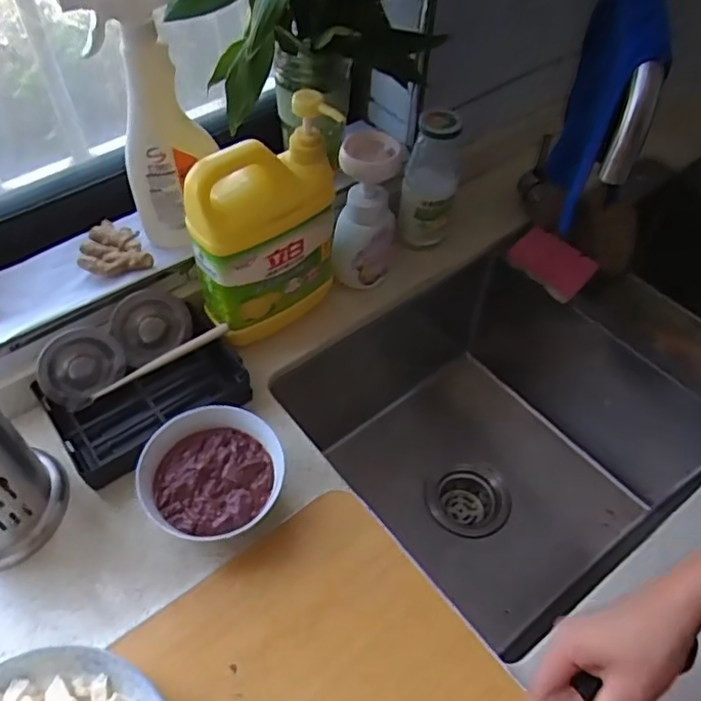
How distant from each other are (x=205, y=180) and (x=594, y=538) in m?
0.635

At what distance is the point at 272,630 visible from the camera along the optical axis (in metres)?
0.480

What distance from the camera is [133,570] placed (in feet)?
1.722

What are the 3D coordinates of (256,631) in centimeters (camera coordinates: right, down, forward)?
(-7.5, 22.3, 47.8)

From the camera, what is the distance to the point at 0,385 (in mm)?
566

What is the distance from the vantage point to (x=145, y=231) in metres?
0.640

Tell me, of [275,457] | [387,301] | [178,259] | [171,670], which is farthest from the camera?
[387,301]

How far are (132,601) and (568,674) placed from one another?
1.124 ft

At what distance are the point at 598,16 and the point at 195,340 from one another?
52.2 cm

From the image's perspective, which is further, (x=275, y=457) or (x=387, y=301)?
(x=387, y=301)

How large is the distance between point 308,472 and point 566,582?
0.371 meters

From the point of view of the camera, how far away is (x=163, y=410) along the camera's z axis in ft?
1.975

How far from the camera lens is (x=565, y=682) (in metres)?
0.400

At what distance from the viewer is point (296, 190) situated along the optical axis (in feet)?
1.849

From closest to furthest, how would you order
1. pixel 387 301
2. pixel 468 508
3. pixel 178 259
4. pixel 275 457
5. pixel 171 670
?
pixel 171 670
pixel 275 457
pixel 178 259
pixel 387 301
pixel 468 508

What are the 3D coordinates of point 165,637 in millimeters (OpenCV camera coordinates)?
(-147, 227, 473)

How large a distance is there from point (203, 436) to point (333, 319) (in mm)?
218

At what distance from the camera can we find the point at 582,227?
797mm

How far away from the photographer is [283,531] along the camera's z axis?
53.3 cm

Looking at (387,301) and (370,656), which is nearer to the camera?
(370,656)

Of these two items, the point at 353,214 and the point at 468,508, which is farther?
the point at 468,508

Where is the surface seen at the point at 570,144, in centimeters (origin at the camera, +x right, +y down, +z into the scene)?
(22.5, -21.2, 64.5)

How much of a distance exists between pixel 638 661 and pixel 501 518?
1.333 ft
